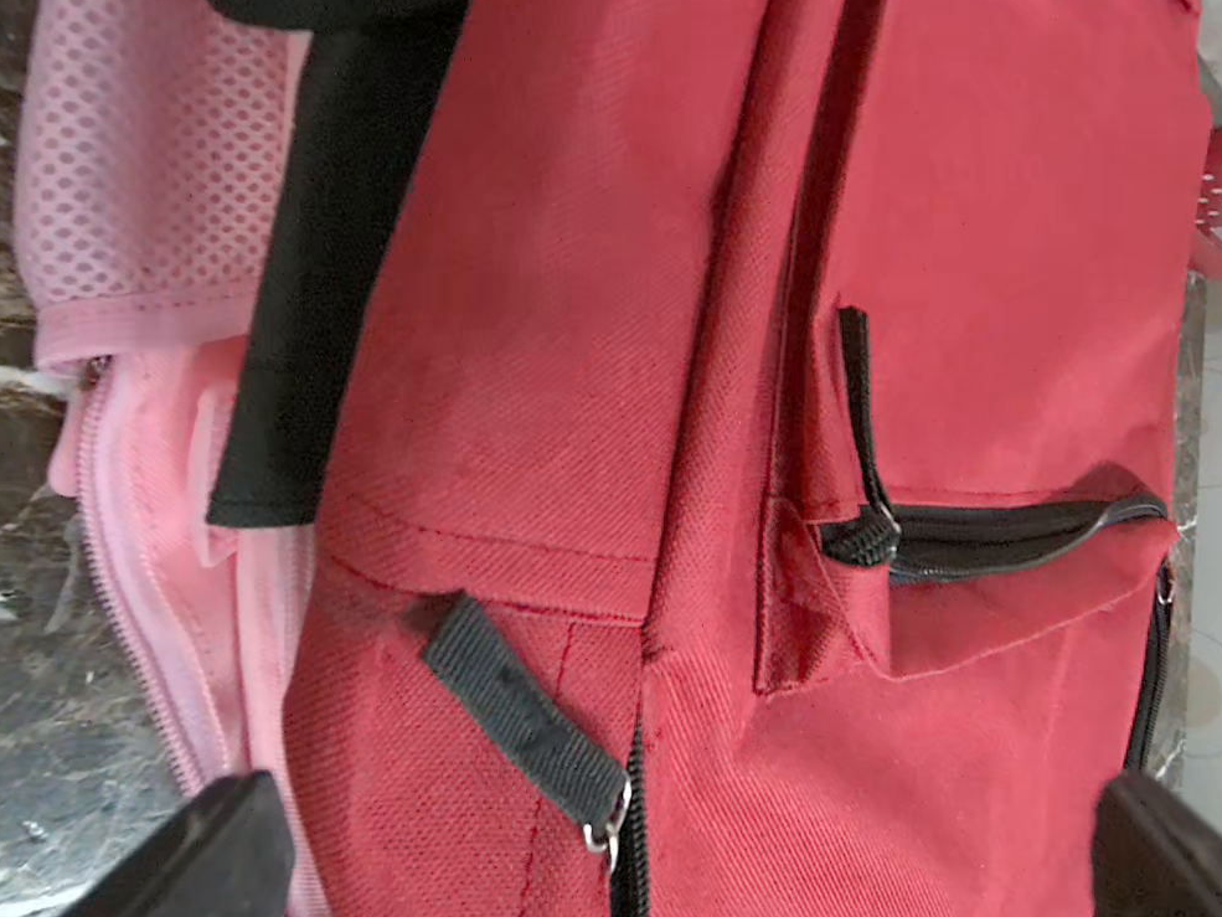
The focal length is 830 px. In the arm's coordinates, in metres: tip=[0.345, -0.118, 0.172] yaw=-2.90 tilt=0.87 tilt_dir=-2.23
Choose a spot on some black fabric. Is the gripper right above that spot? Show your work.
Black fabric: pixel (472, 655)
Spot straight below the gripper: (495, 703)
Gap right in the picture ≈ -0.003 m
Gap up in the picture ≈ 0.007 m
Picture right, in the arm's axes = (cos(yaw), sin(yaw)) = (cos(-2.90), sin(-2.90)) = (-0.971, -0.239)
Picture up, in the arm's axes = (-sin(yaw), cos(yaw)) = (0.239, -0.971)
Move = gap right × picture right + gap up × picture up = -0.003 × (-0.971, -0.239) + 0.007 × (0.239, -0.971) = (0.005, -0.006) m
Target = tip + move = (0.345, -0.118) + (0.005, -0.006) = (0.350, -0.124) m
Distance to move = √(0.005² + (-0.006)²) = 0.008 m
Lined up (within 0.02 m)? 0.008 < 0.02, so yes
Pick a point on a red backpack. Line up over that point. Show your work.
Red backpack: pixel (744, 525)
Spot straight below the gripper: (495, 703)
Gap right in the picture ≈ 0.055 m
Gap up in the picture ≈ 0.018 m
Picture right, in the arm's axes = (cos(yaw), sin(yaw)) = (cos(-2.90), sin(-2.90)) = (-0.971, -0.239)
Picture up, in the arm's axes = (-sin(yaw), cos(yaw)) = (0.239, -0.971)
Move = gap right × picture right + gap up × picture up = 0.055 × (-0.971, -0.239) + 0.018 × (0.239, -0.971) = (-0.049, -0.031) m
Target = tip + move = (0.345, -0.118) + (-0.049, -0.031) = (0.296, -0.149) m
Distance to move = √((-0.049)² + (-0.031)²) = 0.058 m
Lined up before the move (within 0.02 m)? 0.058 ≥ 0.02, so no
